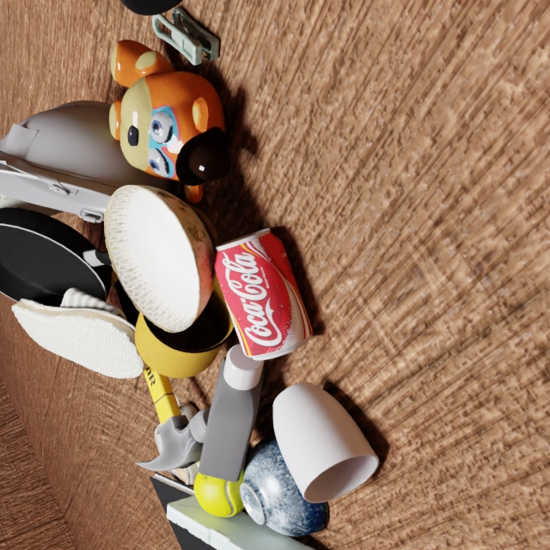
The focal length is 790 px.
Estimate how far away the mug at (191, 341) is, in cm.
84.7
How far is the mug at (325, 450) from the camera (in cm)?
70.6
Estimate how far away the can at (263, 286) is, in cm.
69.3
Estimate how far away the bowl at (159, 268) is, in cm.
74.5
